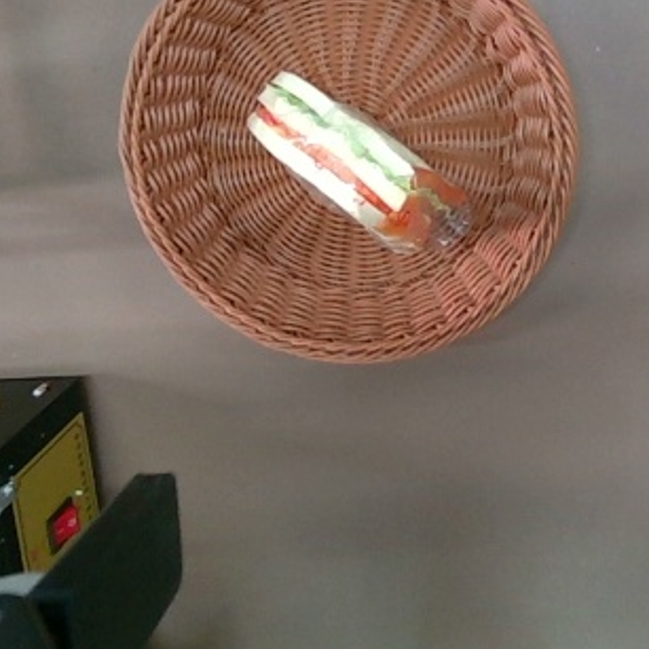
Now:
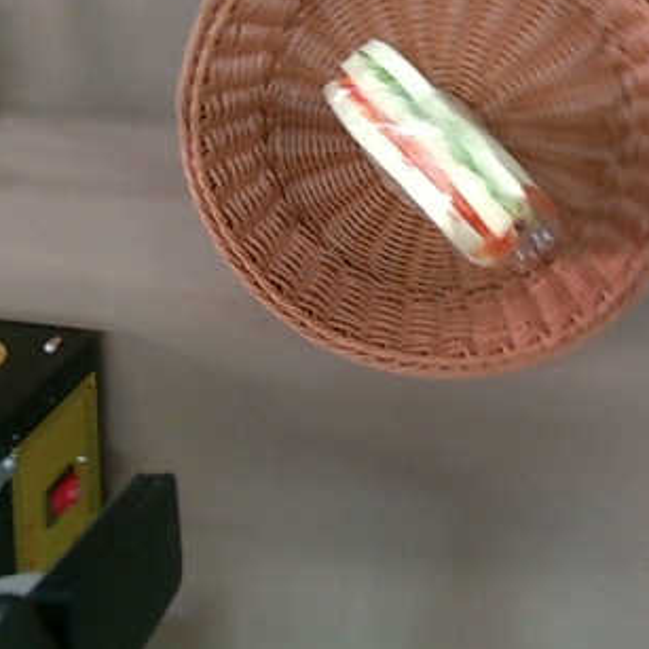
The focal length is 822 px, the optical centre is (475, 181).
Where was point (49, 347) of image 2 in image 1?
[37, 392]
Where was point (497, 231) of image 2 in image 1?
[397, 207]
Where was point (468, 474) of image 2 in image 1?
[435, 458]
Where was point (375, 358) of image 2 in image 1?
[325, 352]
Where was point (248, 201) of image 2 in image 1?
[195, 231]
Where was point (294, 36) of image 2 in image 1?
[216, 82]
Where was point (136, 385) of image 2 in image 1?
[123, 422]
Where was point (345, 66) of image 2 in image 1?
[261, 98]
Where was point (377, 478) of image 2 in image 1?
[354, 475]
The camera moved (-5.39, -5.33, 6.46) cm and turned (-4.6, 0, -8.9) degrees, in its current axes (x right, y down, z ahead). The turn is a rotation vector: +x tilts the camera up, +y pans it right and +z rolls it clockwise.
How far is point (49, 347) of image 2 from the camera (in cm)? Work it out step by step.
In image 1: (37, 392)
Lens distortion: small
Without the rotation = (37, 392) rotated by (4.6, 0, 8.9) degrees = (21, 254)
Disparity in y = 254 - 347 = -93 px
Pixels from centre = 254 - 181 = 73 px
Depth = (focal length × move down - pixels from centre × move ahead) / disparity = (822 × (-5.33) - 73 × 6.46) / (-93) = (-4381.26 - 471.58) / (-93) = -4852.84 / (-93) = 52.2 cm
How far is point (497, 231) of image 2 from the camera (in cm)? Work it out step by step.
In image 1: (397, 207)
Lens distortion: small
Without the rotation = (397, 207) rotated by (4.6, 0, 8.9) degrees = (399, 129)
Disparity in y = 129 - 231 = -102 px
Pixels from centre = 129 - 181 = -52 px
Depth = (focal length × move down - pixels from centre × move ahead) / disparity = (822 × (-5.33) - (-52) × 6.46) / (-102) = (-4381.26 - (-335.92)) / (-102) = -4045.34 / (-102) = 39.7 cm
